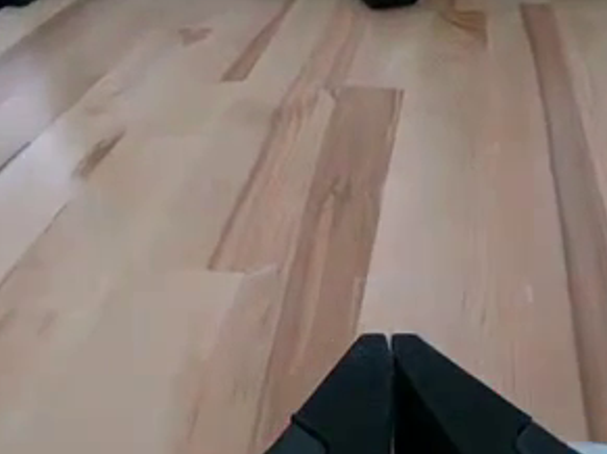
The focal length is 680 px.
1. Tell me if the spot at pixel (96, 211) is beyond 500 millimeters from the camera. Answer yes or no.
No.
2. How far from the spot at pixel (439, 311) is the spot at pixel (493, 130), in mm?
127 millimeters.
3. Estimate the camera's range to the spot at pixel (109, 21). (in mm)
449 millimeters.
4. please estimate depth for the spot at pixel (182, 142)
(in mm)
321 millimeters.
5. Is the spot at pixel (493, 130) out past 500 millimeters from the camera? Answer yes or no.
No.
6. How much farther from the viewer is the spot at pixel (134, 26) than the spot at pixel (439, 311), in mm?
211 millimeters.
